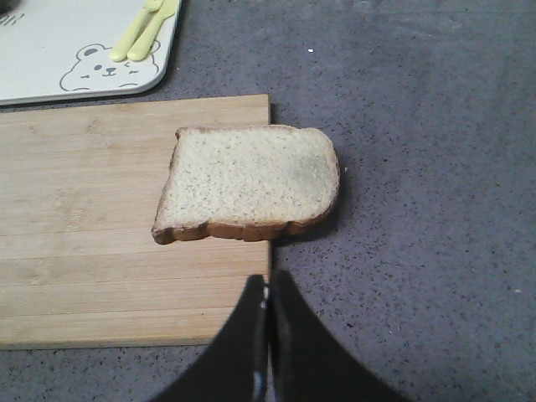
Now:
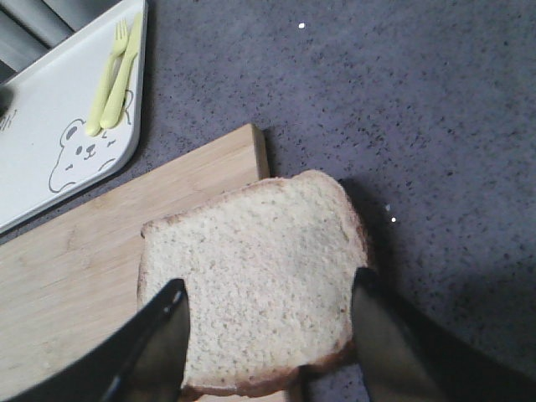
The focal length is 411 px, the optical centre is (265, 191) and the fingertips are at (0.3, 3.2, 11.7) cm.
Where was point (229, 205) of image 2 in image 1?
[252, 132]
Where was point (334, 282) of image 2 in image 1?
[317, 187]
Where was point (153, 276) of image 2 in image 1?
[185, 160]
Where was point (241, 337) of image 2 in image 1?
[251, 203]
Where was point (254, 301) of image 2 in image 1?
[263, 186]
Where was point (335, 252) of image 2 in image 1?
[320, 173]
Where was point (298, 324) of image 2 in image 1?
[291, 202]
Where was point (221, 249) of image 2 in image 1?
[242, 155]
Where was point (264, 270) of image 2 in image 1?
[272, 172]
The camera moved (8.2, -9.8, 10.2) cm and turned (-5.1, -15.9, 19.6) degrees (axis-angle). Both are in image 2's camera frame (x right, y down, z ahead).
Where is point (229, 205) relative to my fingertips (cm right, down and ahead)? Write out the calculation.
In image 1: (252, 132)
Lens distortion: small
With the camera's turn undone = (252, 132) rotated by (5.1, 15.9, -19.6) degrees = (340, 81)
Disparity in y = 81 − 205 = -124 px
Pixels from centre = 81 − 191 = -110 px
Depth = (focal length × move down − pixels from centre × move ahead) ÷ disparity = (411 × (-9.8) − (-110) × 10.2) ÷ (-124) = (-4027.8 − (-1122)) ÷ (-124) = -2905.8 ÷ (-124) = 23.4 cm
Right of the camera = (x − centre x) × depth ÷ focal length = (229 − 265) × 23.4 ÷ 411 = -2.0 cm
Down from the camera = (y − centre y) × depth ÷ focal length = (205 − 191) × 23.4 ÷ 411 = 0.8 cm
Offset = (right, down, depth) − fingertips = (-2.0, 0.8, 23.4) − (0.3, 3.2, 11.7) = (-2.3, -2.4, 11.7) cm
Is that point where the fingertips would close? no
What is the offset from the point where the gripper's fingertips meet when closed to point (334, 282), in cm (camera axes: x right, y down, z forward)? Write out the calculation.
In image 1: (317, 187)
Lens distortion: small
With the camera's turn undone = (317, 187) rotated by (5.1, 15.9, -19.6) degrees = (427, 110)
Disparity in y = 110 − 282 = -172 px
Pixels from centre = 110 − 191 = -81 px
Depth = (focal length × move down − pixels from centre × move ahead) ÷ disparity = (411 × (-9.8) − (-81) × 10.2) ÷ (-172) = (-4027.8 − (-826.2)) ÷ (-172) = -3201.6 ÷ (-172) = 18.6 cm
Right of the camera = (x − centre x) × depth ÷ focal length = (334 − 265) × 18.6 ÷ 411 = 3.1 cm
Down from the camera = (y − centre y) × depth ÷ focal length = (282 − 191) × 18.6 ÷ 411 = 4.1 cm
Offset = (right, down, depth) − fingertips = (3.1, 4.1, 18.6) − (0.3, 3.2, 11.7) = (2.8, 0.9, 6.9) cm
Is that point where the fingertips would close? no
